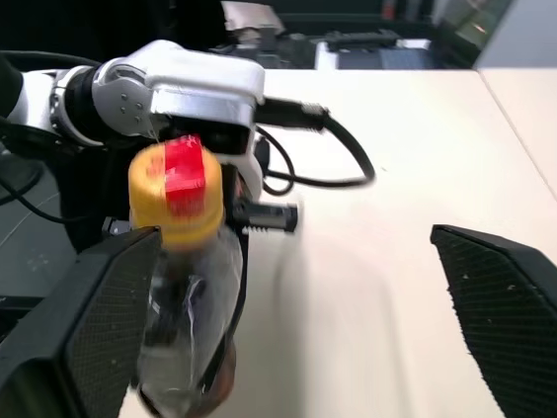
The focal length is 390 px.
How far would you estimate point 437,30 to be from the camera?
94.9cm

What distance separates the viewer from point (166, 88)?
0.471ft

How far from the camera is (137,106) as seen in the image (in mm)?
263

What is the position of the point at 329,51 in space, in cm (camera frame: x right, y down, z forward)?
(13.0, -40.7, 100.8)

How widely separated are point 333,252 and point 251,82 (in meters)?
0.23

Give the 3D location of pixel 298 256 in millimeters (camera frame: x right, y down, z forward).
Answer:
(17, 42, 347)

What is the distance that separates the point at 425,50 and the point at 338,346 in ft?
2.94

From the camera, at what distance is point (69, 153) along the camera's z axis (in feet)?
1.07

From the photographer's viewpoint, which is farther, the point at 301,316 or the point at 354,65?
the point at 354,65

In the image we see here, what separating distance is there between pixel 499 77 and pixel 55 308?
668 millimetres

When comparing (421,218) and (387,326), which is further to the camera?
(421,218)

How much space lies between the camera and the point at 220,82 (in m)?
0.14

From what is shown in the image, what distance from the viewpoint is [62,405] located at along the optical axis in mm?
59

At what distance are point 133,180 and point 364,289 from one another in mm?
242

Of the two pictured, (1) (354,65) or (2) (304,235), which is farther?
(1) (354,65)

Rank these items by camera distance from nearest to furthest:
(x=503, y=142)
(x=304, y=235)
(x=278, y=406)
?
(x=278, y=406) → (x=304, y=235) → (x=503, y=142)

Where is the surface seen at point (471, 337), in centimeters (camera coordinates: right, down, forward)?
(4.3, 2.9, 9.0)

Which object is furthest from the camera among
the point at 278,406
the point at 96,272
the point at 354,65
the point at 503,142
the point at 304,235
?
the point at 354,65

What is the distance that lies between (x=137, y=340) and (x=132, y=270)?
0.01 meters

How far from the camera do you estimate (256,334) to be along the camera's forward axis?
11.49 inches

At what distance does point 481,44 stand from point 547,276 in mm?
855

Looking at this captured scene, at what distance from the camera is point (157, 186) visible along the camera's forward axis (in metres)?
0.11

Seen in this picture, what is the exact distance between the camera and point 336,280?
0.33m
